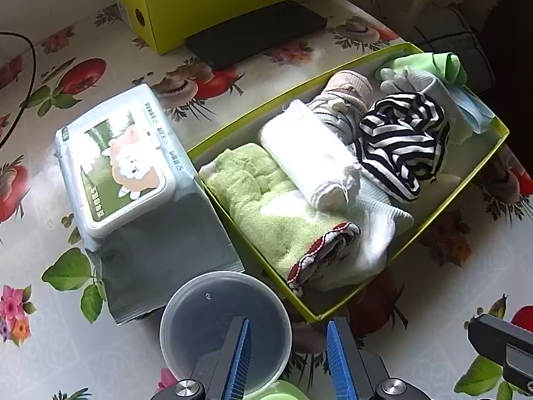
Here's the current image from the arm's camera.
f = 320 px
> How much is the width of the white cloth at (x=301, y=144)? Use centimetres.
4 centimetres
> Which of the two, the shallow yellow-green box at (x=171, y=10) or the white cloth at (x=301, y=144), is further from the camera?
The shallow yellow-green box
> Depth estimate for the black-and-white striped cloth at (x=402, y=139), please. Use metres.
0.22 metres
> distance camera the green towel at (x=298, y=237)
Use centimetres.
18 centimetres
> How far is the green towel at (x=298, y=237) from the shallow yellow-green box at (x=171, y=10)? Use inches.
11 inches
